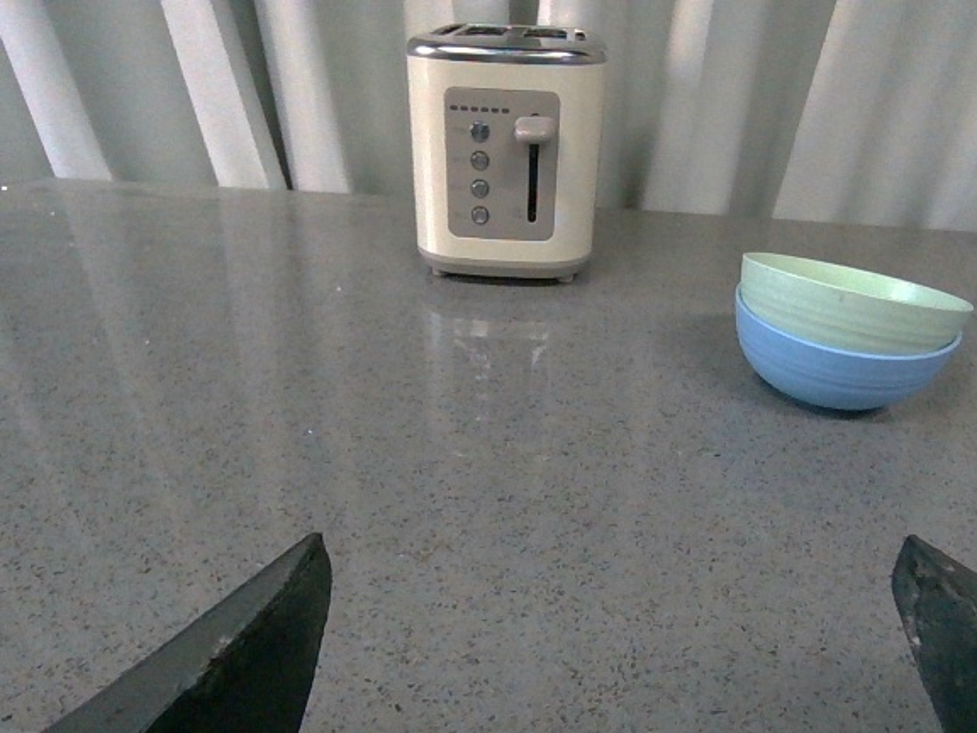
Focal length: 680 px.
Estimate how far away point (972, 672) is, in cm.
8.4
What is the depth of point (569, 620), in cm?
27.4
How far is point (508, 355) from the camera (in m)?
0.468
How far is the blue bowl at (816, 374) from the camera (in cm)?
37.8
